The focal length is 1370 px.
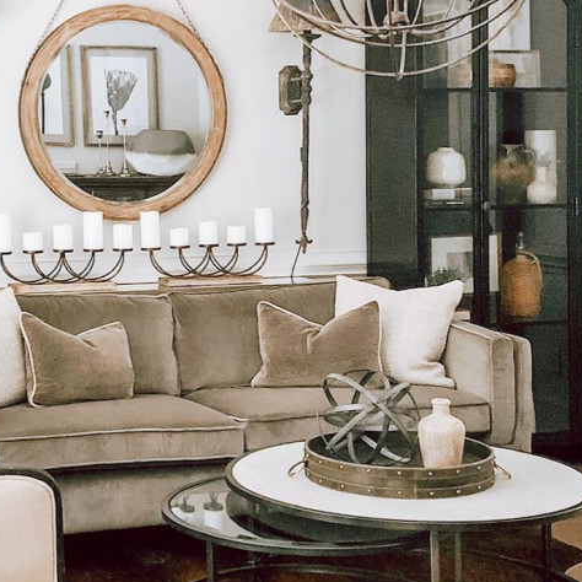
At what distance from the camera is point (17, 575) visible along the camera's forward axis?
9.16 ft

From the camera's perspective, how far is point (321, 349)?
466 centimetres

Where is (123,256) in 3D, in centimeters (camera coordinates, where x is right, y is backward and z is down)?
(-63, -509, -13)

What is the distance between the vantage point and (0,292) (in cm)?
444

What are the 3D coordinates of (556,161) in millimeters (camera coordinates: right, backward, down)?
(1022, -5362, -499)

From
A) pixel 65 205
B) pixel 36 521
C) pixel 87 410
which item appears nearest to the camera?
pixel 36 521

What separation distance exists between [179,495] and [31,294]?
4.60 ft

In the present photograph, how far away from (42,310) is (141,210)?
74 cm

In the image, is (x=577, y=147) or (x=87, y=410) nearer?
(x=87, y=410)

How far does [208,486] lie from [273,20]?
90.1 inches

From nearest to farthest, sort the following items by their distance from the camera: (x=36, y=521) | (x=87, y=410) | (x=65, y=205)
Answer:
(x=36, y=521), (x=87, y=410), (x=65, y=205)

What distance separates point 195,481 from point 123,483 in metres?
0.28

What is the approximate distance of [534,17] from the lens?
5.31 metres

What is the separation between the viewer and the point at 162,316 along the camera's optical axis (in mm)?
4704

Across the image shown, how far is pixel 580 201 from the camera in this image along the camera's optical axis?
536 centimetres

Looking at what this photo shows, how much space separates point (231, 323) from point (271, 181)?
0.76 m

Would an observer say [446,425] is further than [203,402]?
No

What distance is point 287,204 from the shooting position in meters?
5.35

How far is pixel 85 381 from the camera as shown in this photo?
4.33 meters

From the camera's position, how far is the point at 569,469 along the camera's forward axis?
134 inches

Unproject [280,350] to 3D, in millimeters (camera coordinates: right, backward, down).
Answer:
(-36, -4679, 203)

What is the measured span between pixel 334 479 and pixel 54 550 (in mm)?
728
